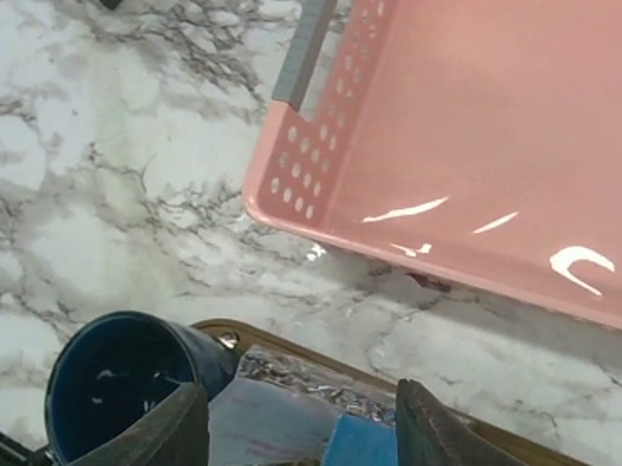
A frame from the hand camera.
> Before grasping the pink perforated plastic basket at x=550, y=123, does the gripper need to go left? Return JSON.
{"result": false}
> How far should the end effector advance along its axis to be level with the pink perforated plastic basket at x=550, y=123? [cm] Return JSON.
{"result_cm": 24.5}
